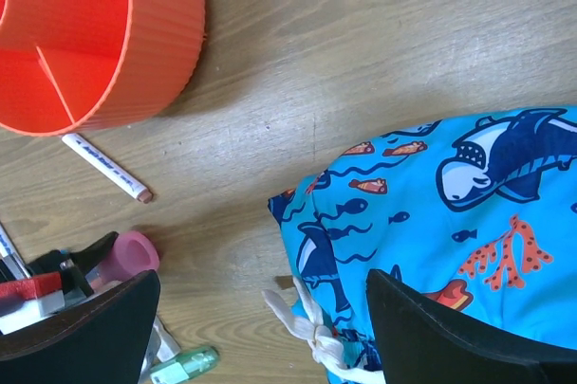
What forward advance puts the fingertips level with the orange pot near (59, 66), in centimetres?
11.6 cm
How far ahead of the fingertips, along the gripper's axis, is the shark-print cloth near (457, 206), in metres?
0.054 m
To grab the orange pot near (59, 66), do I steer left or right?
left
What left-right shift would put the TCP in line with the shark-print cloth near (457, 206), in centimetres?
10.3 cm to the right
